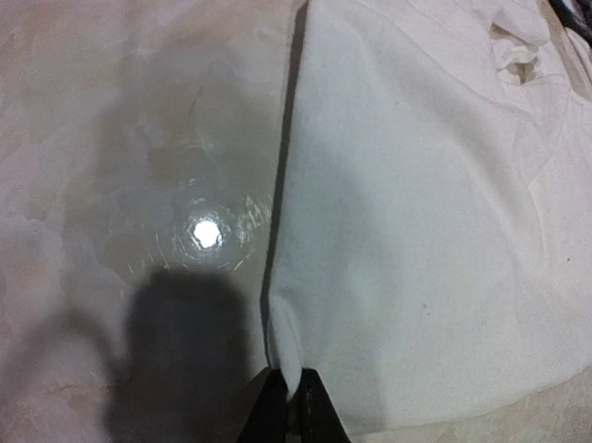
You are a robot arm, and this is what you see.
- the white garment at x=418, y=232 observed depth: 111 millimeters.
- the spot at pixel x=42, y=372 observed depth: 75 millimeters.
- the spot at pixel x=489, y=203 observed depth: 124 millimeters.
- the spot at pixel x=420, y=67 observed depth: 117 millimeters.
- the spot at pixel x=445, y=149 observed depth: 118 millimeters.
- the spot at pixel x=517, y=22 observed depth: 167 millimeters.
